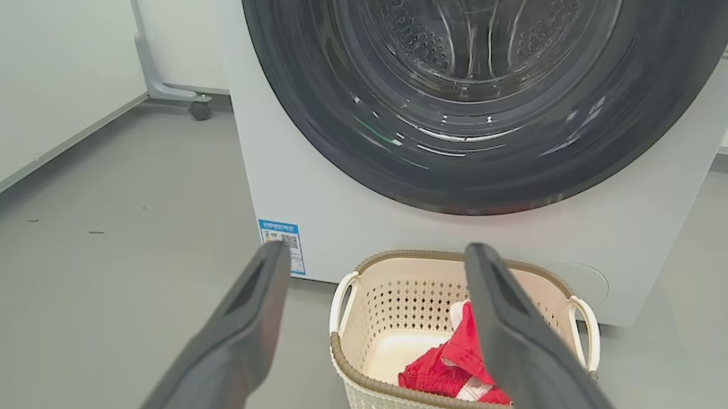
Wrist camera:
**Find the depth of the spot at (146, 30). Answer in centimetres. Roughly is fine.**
119 cm.

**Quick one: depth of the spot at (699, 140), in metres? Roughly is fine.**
0.44 m.

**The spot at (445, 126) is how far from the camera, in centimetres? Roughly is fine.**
51 cm.

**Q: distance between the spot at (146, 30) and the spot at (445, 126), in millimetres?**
1029 mm.

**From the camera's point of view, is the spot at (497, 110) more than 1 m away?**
No.

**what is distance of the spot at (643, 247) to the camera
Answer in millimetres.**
535 mm.

